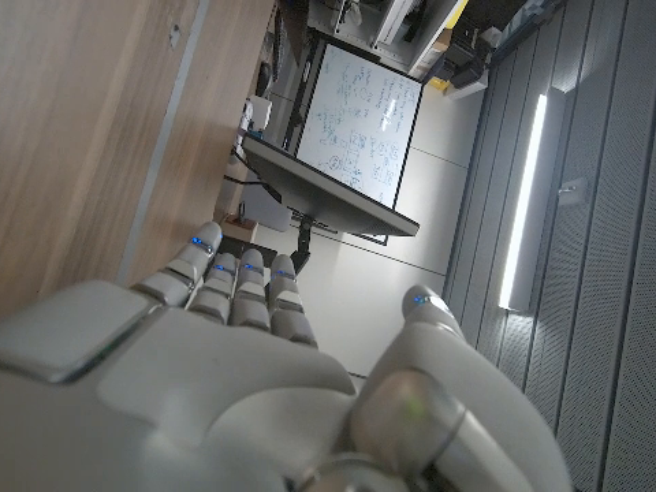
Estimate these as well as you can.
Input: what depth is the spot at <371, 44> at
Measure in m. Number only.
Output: 1.810
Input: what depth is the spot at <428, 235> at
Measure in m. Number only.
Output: 2.368
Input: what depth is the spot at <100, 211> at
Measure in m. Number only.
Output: 0.192
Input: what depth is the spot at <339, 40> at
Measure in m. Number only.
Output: 1.722
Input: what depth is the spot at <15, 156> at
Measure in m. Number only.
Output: 0.124
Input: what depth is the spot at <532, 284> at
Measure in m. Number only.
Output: 1.651
